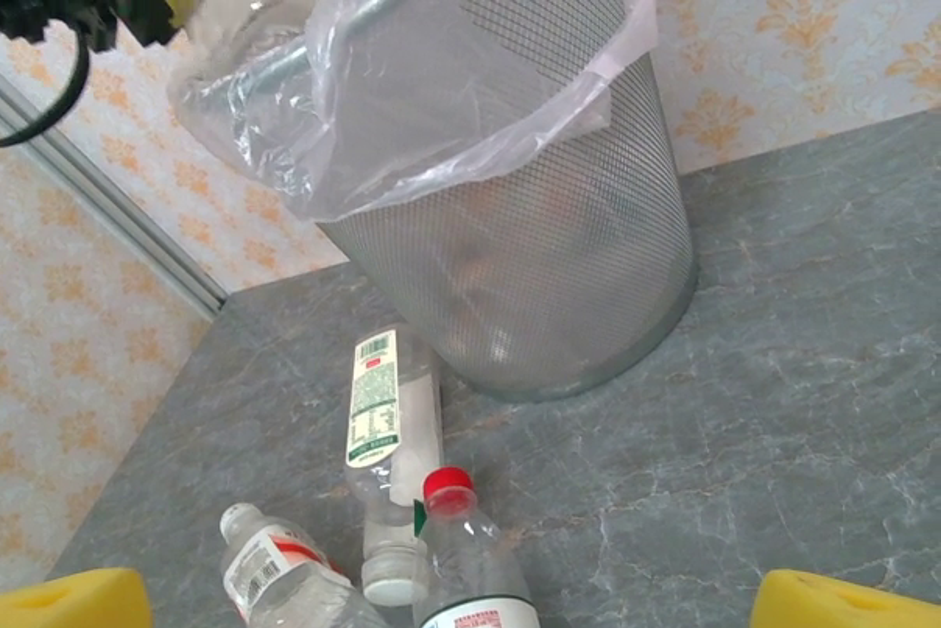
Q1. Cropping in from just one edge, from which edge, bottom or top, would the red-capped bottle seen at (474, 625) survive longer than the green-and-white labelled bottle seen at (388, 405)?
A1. top

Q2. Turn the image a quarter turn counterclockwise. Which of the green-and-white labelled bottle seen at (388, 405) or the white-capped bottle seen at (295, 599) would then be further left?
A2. the green-and-white labelled bottle

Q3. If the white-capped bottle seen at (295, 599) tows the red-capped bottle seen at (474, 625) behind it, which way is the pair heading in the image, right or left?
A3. left

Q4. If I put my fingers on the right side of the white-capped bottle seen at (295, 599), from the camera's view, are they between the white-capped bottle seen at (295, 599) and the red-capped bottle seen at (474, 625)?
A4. yes

